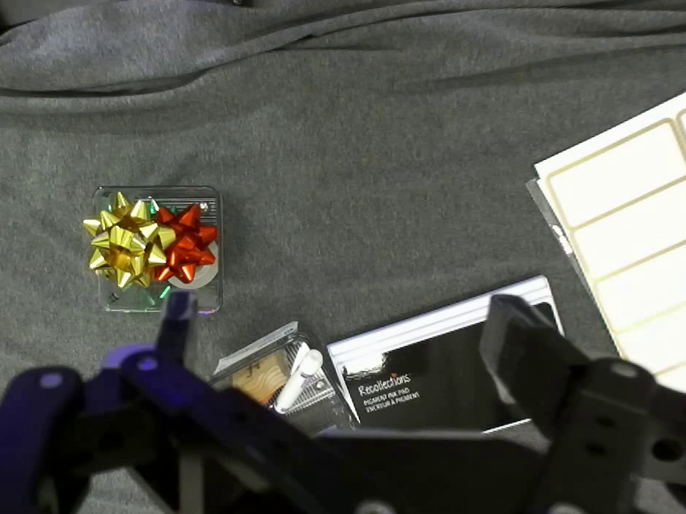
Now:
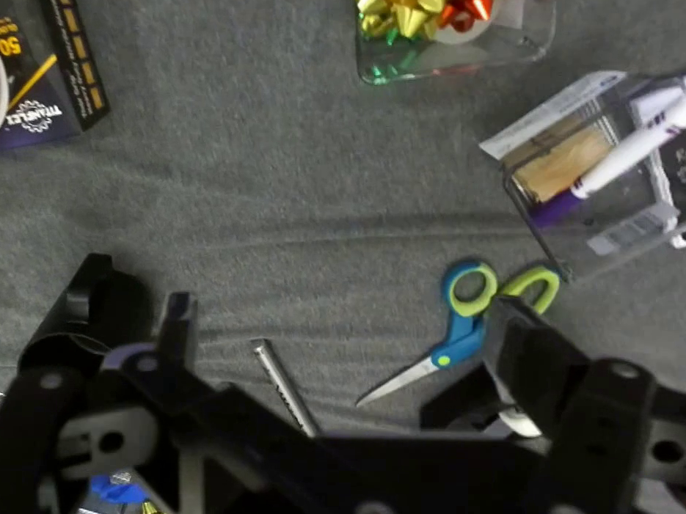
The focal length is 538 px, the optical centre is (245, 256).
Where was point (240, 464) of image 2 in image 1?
on the gripper
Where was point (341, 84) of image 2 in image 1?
[125, 299]
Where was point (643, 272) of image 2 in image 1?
hidden
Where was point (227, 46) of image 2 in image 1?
[48, 261]
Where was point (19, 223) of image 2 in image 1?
out of view
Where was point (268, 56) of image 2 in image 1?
[76, 272]
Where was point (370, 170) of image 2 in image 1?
hidden
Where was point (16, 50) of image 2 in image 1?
out of view
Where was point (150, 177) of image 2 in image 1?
out of view
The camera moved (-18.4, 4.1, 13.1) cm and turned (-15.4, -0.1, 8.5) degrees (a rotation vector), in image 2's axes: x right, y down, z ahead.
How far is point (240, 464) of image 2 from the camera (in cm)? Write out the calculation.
Same point in image 1: it moves with the camera, so can't triangulate
Estimated depth ≈ 8.2 cm
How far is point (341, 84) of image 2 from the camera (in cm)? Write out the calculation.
Same point in image 1: (125, 299)
Lens distortion: small
Without the rotation = (125, 299) rotated by (15.4, 0.1, -8.5) degrees = (122, 171)
Shift in x = 122 - 341 = -219 px
Pixels from centre = 122 - 245 = -123 px
Depth = (focal length * move right - pixels from centre * move ahead) / shift = (538 * (-18.4) - (-123) * 13.1) / (-219) = (-9899.2 - (-1611.3)) / (-219) = -8287.9 / (-219) = 37.8 cm
